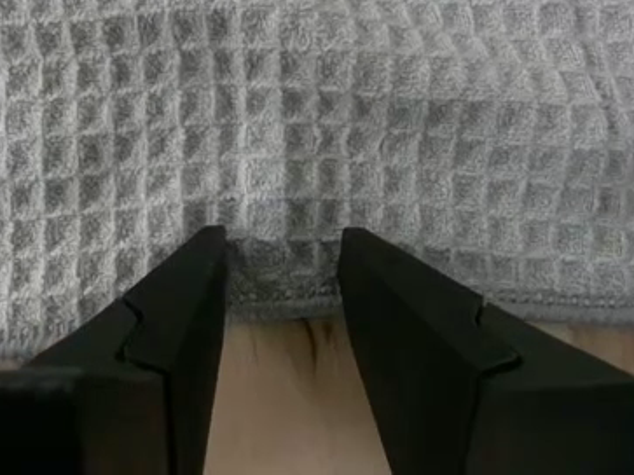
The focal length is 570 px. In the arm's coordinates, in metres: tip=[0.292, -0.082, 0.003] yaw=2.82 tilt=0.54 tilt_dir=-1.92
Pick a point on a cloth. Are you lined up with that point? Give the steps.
Cloth: at (46, 55)
Where the gripper would land: (287, 264)
Offset right in the image ~ -0.047 m
Offset up in the image ~ 0.039 m
Image right, in the arm's axes = (cos(yaw), sin(yaw)) = (cos(2.82), sin(2.82)) = (-0.949, 0.316)
Image up, in the arm's axes = (-sin(yaw), cos(yaw)) = (-0.316, -0.949)
Move = offset right * image right + offset up * image up = -0.047 * (-0.949, 0.316) + 0.039 * (-0.316, -0.949) = (0.032, -0.052) m
New position = tip + move = (0.292, -0.082) + (0.032, -0.052) = (0.324, -0.134) m
Length of the move = sqrt(0.032**2 + (-0.052)**2) = 0.061 m
Lined up (within 0.02 m)? 0.061 >= 0.02, so no
